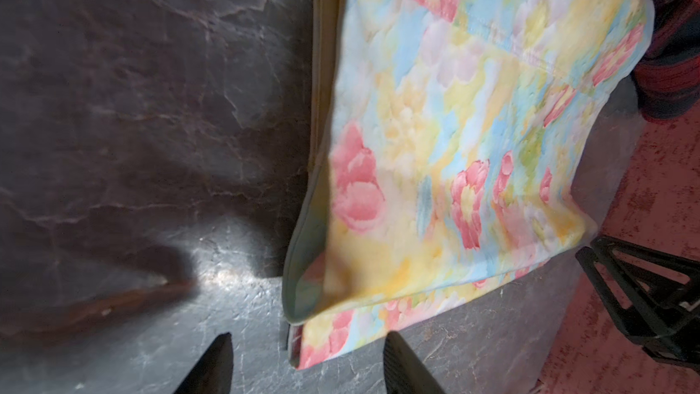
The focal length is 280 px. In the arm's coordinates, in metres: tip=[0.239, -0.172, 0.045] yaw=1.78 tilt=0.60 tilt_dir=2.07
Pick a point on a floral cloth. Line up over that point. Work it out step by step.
Floral cloth: at (494, 33)
Spot straight below the gripper: (257, 288)
Error right in the image ≈ 0.115 m
Error up in the image ≈ 0.101 m
Image right, in the arm's axes = (cos(yaw), sin(yaw)) = (cos(1.78), sin(1.78)) = (-0.208, 0.978)
Image up, in the arm's axes = (-sin(yaw), cos(yaw)) = (-0.978, -0.208)
Move = error right × image right + error up × image up = 0.115 × (-0.208, 0.978) + 0.101 × (-0.978, -0.208) = (-0.123, 0.091) m
Goal = tip + move = (0.239, -0.172) + (-0.123, 0.091) = (0.116, -0.081) m
Distance to move = √((-0.123)² + 0.091²) = 0.153 m
Lined up before the move (within 0.02 m)? 0.153 ≥ 0.02, so no
